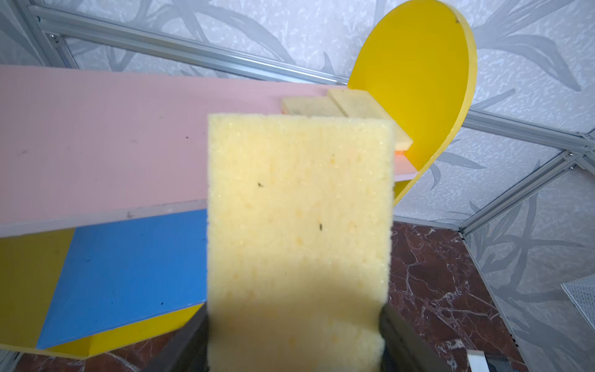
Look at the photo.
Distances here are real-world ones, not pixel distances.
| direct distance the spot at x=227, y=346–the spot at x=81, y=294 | 416 millimetres |
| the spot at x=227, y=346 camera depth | 78 millimetres |
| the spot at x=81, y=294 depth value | 330 millimetres |
